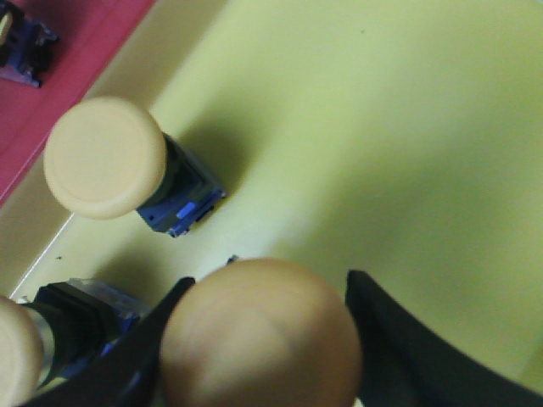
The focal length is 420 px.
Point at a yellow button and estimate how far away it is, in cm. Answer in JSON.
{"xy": [104, 160], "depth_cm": 12.8}
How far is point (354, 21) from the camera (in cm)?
20.4
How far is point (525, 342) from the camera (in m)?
0.17
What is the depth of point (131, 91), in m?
0.20
